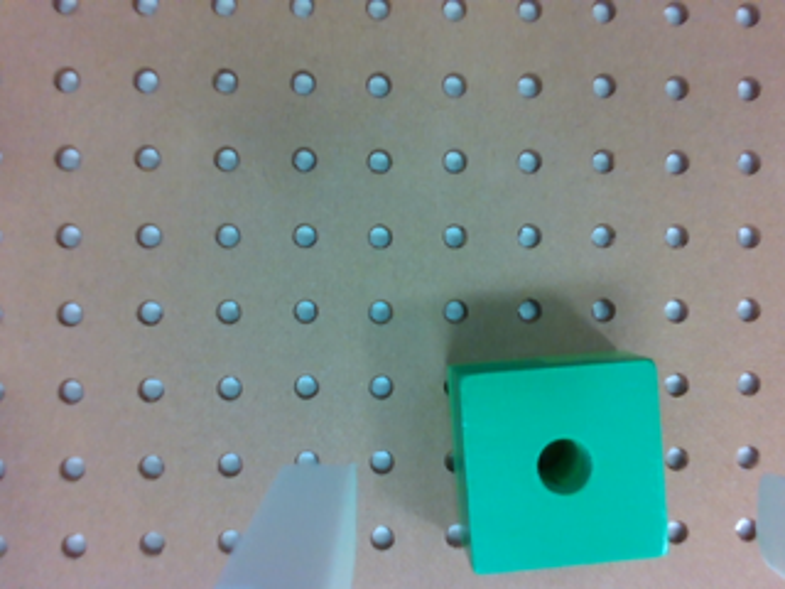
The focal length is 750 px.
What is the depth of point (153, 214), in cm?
24.2
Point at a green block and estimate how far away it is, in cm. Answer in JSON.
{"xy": [560, 472], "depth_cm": 23.4}
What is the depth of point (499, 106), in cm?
24.8
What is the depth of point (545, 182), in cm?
25.0
